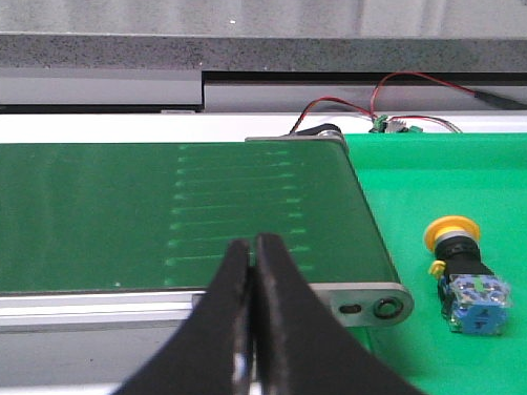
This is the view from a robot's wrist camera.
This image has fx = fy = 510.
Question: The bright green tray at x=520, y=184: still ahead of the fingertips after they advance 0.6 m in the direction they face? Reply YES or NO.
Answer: NO

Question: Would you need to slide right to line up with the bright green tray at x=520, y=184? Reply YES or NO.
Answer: YES

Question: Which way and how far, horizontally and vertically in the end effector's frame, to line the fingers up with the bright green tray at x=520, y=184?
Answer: 0.228 m right and 0.122 m down

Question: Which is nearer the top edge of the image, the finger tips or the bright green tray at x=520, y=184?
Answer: the bright green tray at x=520, y=184

